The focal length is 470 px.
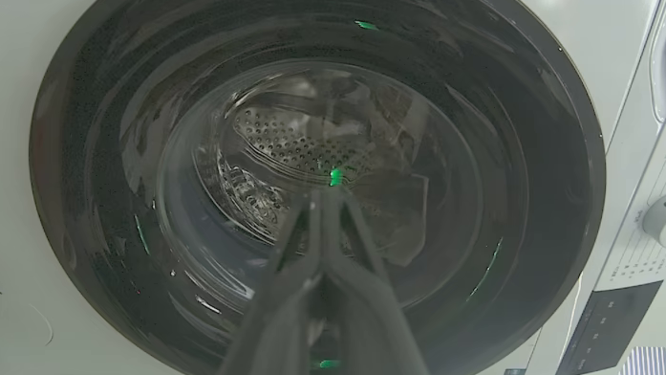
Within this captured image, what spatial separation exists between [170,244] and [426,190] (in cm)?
26.0

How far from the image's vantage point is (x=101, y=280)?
46.8cm

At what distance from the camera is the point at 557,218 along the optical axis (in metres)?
0.41

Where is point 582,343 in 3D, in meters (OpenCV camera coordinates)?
(0.306, 0.192, 0.575)

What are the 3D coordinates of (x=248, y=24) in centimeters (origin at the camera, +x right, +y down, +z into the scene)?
(-6.0, -11.7, 33.4)

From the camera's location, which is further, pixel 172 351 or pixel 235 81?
pixel 172 351

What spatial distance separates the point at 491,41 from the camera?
1.075 ft

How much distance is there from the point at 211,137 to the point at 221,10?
12.9 centimetres

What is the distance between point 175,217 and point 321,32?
0.24 metres

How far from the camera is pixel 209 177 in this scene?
1.516 ft

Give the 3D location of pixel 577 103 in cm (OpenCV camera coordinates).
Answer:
(18.9, -6.4, 35.7)

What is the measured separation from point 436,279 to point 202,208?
25.1 centimetres

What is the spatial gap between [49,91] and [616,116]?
1.577ft

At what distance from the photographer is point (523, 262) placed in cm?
43.1

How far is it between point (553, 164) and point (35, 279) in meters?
0.55

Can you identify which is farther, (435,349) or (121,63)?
(435,349)

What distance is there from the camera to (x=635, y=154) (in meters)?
0.43

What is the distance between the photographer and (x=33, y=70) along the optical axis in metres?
0.40

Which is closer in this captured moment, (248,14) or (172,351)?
(248,14)

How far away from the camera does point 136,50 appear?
0.34 metres

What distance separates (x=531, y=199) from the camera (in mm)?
399
